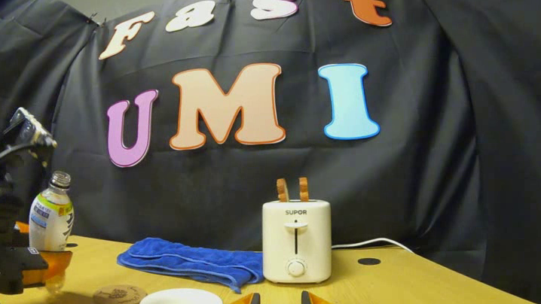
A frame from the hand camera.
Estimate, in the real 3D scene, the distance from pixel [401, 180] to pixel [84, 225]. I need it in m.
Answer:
1.184 m
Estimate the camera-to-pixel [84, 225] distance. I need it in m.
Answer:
0.745 m
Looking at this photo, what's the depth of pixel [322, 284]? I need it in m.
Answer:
0.383 m
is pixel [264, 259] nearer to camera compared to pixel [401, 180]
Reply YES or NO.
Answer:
YES
